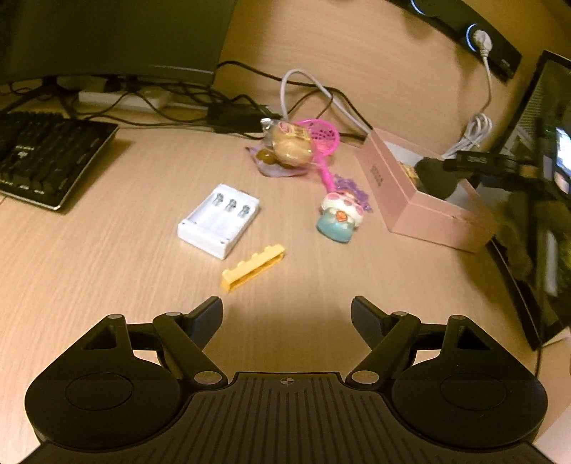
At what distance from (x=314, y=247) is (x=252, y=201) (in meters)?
0.075

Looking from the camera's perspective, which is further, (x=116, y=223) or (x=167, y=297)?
(x=116, y=223)

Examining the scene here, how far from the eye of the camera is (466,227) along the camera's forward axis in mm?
326

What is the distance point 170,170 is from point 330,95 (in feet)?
0.967

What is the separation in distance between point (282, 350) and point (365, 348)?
71 mm

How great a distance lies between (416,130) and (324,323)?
0.444m

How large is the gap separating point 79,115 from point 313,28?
412mm

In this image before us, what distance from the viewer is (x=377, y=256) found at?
0.283 meters

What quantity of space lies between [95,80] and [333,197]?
46.2 centimetres

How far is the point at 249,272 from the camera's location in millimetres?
211

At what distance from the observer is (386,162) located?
1.168 ft

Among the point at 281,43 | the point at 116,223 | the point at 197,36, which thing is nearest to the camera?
the point at 116,223

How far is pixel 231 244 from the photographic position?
22.1cm

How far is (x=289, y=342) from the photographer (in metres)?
0.186

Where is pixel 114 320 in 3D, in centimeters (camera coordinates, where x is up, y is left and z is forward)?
(-3.1, 6.3, 8.0)

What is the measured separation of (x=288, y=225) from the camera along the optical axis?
10.77 inches

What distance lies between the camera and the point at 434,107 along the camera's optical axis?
42.6cm

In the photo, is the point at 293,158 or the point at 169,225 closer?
the point at 169,225

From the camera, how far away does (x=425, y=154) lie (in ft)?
1.457

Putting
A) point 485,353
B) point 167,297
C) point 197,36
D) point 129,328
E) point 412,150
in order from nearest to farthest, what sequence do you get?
point 485,353
point 129,328
point 167,297
point 197,36
point 412,150

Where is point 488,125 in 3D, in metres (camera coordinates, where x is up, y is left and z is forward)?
(0.214, -0.395, 0.381)

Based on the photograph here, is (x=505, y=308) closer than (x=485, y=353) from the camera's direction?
No

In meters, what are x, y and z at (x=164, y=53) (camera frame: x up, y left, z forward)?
(0.219, 0.147, 0.243)
